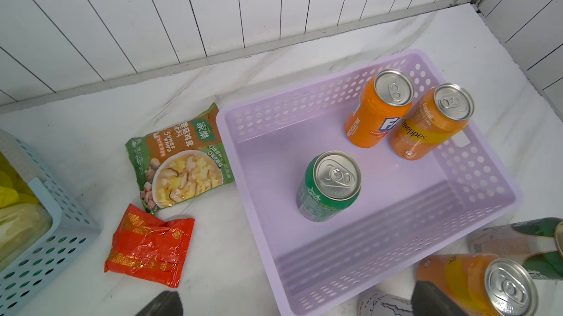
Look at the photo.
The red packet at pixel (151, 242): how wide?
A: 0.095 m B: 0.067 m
A

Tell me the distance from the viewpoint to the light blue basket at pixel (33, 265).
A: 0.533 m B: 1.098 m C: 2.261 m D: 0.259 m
D

